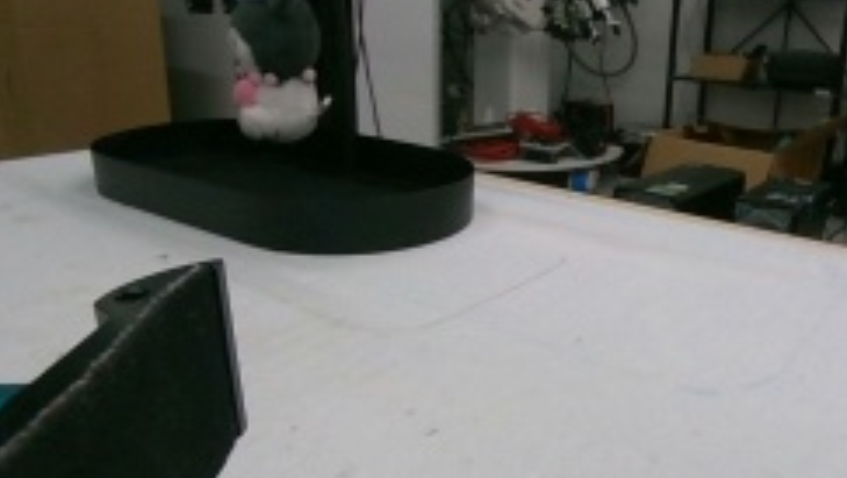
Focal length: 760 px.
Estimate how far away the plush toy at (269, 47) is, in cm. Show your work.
Real span ≈ 5.6 cm
Edges: (235, 53), (318, 41)
Span in pixels = √((318 − 235)² + (53 − 41)²) = 84 px
Depth = focal length × real span ÷ span in pixels = 760 × 5.6 ÷ 84 = 50.7 cm
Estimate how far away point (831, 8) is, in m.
2.904
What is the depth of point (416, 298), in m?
0.349
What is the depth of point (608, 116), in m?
3.379
